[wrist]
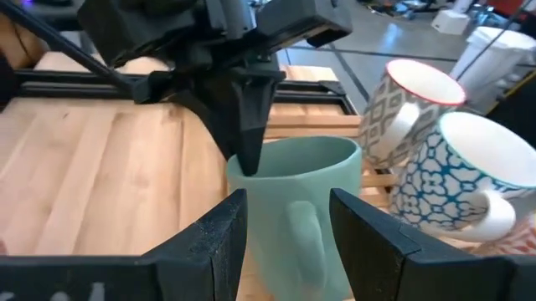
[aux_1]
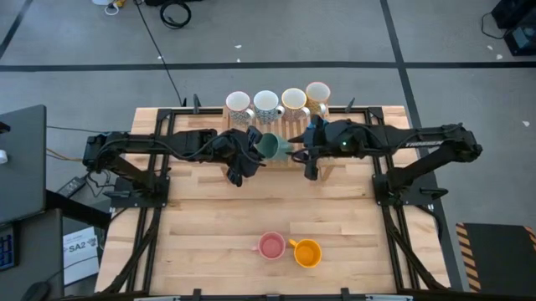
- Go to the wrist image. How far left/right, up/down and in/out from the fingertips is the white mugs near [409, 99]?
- Right: 12.6 centimetres, up: 1.2 centimetres and forward: 16.2 centimetres
